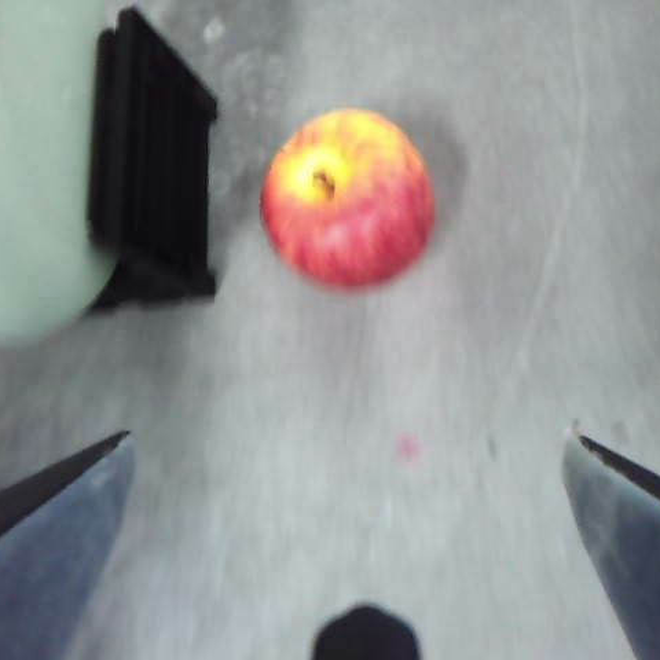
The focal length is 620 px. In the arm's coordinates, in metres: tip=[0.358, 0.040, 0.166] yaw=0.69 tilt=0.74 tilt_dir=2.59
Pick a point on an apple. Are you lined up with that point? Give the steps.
Apple: at (348, 197)
Going straight down, the gripper lands at: (449, 493)
Gap right in the image ~ -0.028 m
Gap up in the image ~ 0.111 m
Image right, in the arm's axes = (cos(yaw), sin(yaw)) = (cos(0.69), sin(0.69)) = (0.771, 0.637)
Image up, in the arm's axes = (-sin(yaw), cos(yaw)) = (-0.637, 0.771)
Move = gap right * image right + gap up * image up = -0.028 * (0.771, 0.637) + 0.111 * (-0.637, 0.771) = (-0.092, 0.068) m
Target = tip + move = (0.358, 0.040) + (-0.092, 0.068) = (0.266, 0.108) m
Distance to move = sqrt((-0.092)**2 + 0.068**2) = 0.114 m
Lined up (within 0.02 m)? 0.114 >= 0.02, so no
